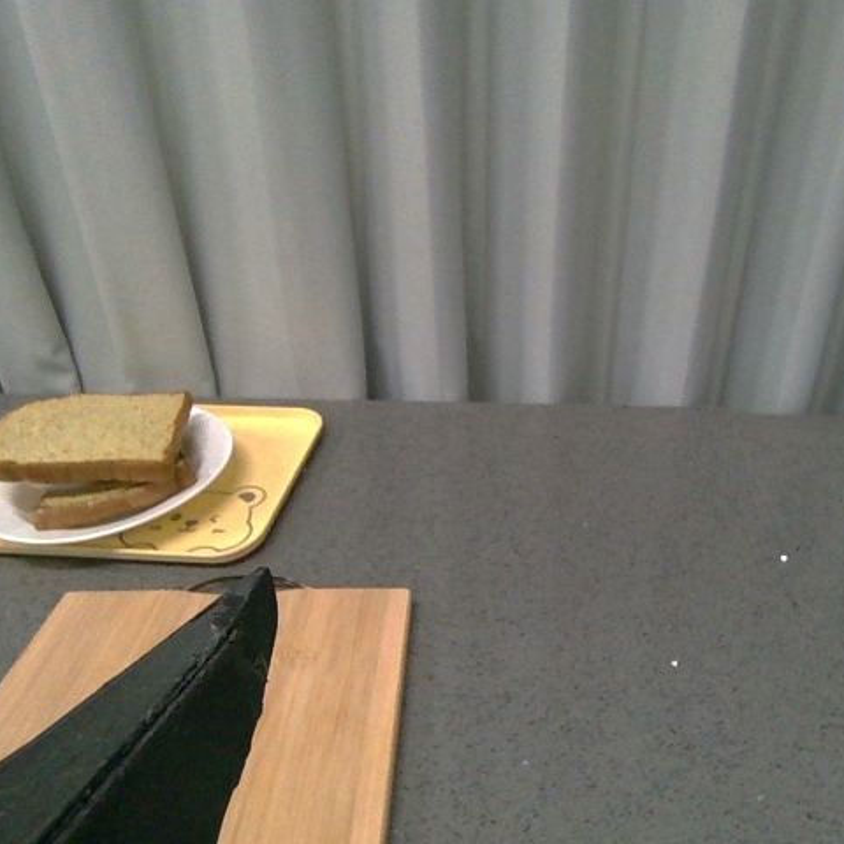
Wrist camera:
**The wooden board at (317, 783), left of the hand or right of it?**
Left

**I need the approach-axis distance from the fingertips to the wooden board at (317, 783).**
13.9 centimetres

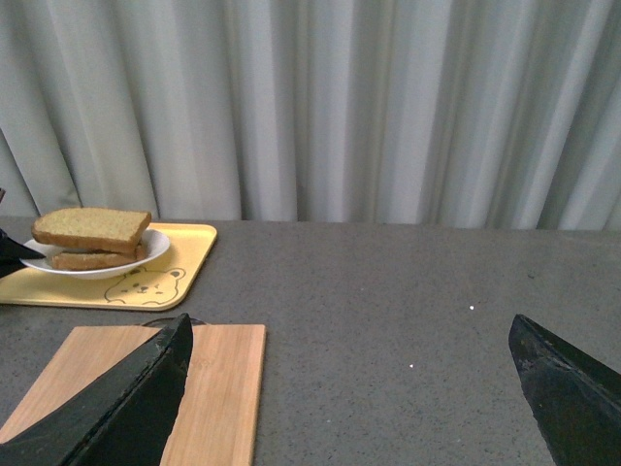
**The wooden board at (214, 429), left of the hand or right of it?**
Left

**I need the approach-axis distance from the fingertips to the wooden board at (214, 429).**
14.2 centimetres

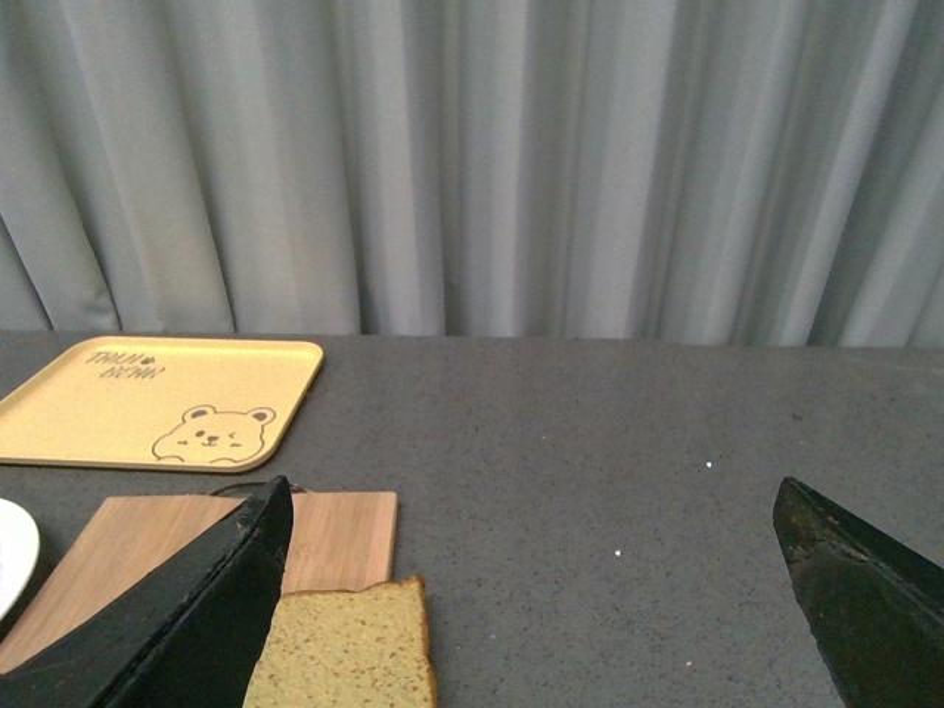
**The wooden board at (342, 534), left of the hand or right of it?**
Left

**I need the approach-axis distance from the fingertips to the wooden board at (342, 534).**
24.4 centimetres

